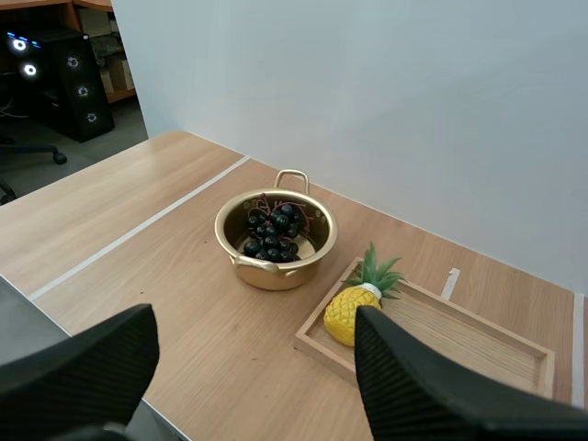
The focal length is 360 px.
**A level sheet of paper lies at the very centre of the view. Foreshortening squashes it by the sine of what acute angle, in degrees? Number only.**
40

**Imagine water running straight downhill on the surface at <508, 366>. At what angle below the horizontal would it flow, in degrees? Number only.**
1

